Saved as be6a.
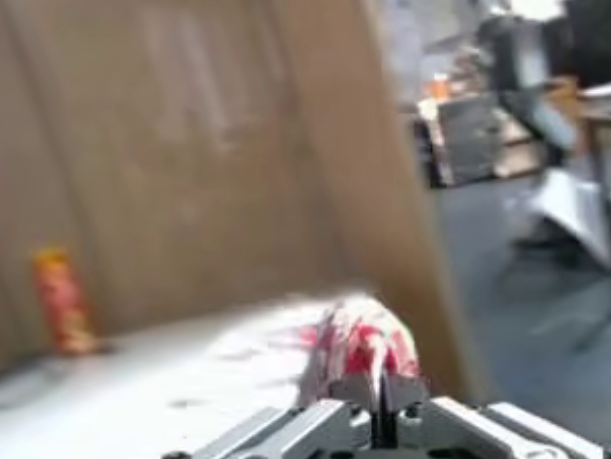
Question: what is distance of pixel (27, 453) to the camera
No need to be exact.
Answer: 0.9 m.

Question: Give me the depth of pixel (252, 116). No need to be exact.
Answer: 1.4 m.

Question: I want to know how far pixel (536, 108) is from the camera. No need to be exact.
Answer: 3.6 m.

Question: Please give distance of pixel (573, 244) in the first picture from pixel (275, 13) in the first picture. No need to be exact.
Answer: 2.7 m.

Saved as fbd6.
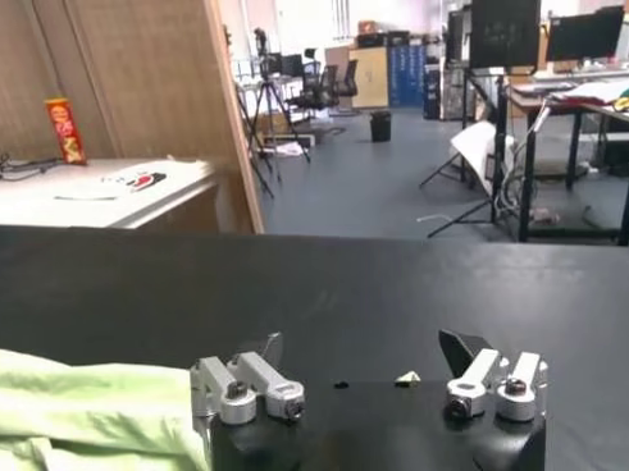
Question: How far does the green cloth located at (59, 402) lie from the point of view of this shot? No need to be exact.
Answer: 0.4 m.

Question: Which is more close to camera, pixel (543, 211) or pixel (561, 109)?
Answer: Pixel (561, 109).

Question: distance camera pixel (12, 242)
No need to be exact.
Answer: 0.8 m.

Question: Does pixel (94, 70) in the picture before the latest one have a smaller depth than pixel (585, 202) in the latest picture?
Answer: Yes.

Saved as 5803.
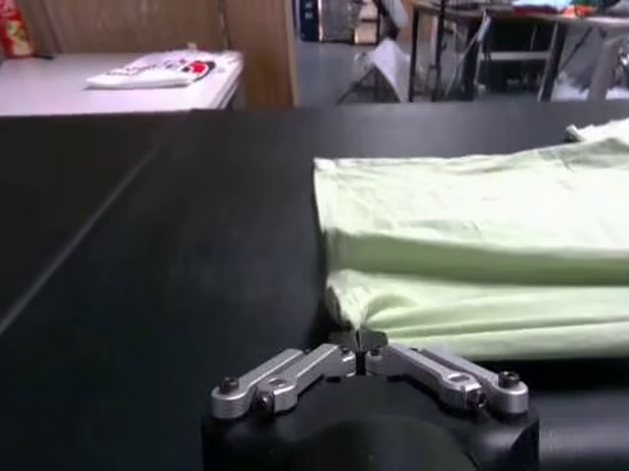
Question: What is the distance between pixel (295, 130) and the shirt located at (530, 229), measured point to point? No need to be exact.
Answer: 0.4 m.

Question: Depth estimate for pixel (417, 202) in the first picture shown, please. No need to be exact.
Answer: 1.0 m.

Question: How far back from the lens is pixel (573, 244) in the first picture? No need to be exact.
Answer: 3.5 m.

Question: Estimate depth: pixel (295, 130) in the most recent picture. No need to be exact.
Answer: 0.6 m.

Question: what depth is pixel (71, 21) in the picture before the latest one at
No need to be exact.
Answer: 1.5 m.

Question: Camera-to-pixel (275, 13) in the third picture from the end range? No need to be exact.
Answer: 1.4 m.

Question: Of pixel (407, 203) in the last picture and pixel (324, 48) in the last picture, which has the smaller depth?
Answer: Pixel (407, 203) in the last picture.

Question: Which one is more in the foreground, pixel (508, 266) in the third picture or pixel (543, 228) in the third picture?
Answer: Pixel (508, 266) in the third picture.

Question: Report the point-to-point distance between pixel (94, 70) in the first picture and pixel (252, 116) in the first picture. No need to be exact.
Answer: 0.3 m.

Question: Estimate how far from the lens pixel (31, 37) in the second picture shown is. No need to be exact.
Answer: 1.8 m.

